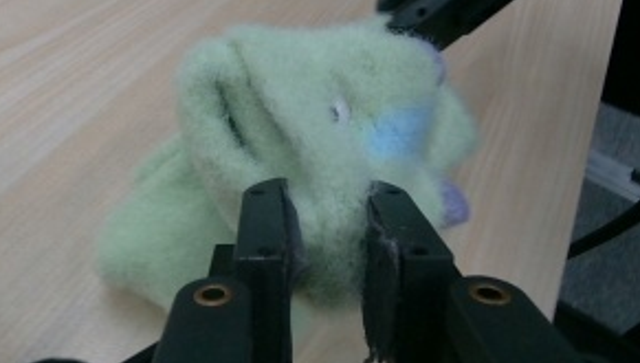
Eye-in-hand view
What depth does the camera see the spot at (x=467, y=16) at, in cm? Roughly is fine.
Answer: The depth of the spot at (x=467, y=16) is 15 centimetres.
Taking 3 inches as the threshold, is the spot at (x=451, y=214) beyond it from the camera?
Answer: yep
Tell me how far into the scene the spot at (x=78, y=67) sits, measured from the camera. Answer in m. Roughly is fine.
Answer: Seen from the camera, the spot at (x=78, y=67) lies at a depth of 0.19 metres.
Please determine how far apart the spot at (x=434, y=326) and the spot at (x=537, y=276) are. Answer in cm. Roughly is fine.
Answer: The distance from the spot at (x=434, y=326) to the spot at (x=537, y=276) is 14 centimetres.
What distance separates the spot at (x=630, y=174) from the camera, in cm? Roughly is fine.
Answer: The camera is separated from the spot at (x=630, y=174) by 123 centimetres.
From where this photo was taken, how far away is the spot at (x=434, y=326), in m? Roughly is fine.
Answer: The spot at (x=434, y=326) is at a depth of 0.07 metres.
